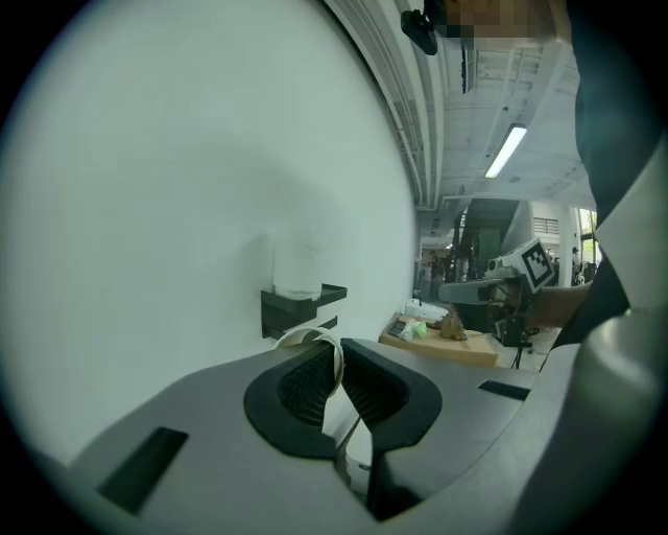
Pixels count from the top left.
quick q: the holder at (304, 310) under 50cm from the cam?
yes

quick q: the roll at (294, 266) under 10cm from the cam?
no

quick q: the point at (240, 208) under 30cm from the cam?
yes

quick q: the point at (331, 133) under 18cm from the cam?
no

